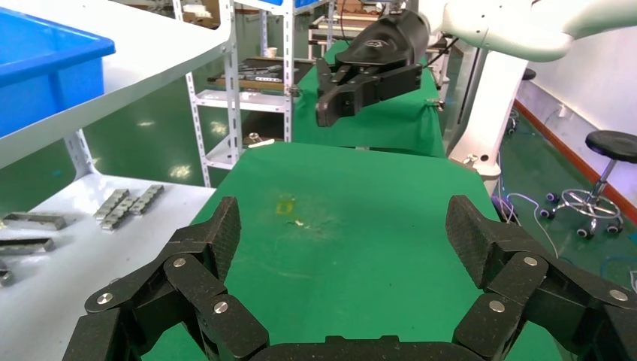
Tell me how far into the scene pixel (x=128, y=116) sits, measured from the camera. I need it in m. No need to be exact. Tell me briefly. The z-distance from the camera to pixel (x=128, y=116) is 2.87 m.
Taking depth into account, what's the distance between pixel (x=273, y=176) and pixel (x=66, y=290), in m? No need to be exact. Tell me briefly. A string stretched from pixel (x=273, y=176) to pixel (x=66, y=290) would measure 0.44 m.
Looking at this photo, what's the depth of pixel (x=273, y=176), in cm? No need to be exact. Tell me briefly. From the lens, pixel (x=273, y=176) is about 74 cm away.
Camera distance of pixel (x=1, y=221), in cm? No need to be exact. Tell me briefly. The z-distance from the camera to pixel (x=1, y=221) is 69 cm.
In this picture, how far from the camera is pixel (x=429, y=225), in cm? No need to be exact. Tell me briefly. Pixel (x=429, y=225) lies at roughly 63 cm from the camera.
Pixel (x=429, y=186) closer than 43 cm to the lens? No.
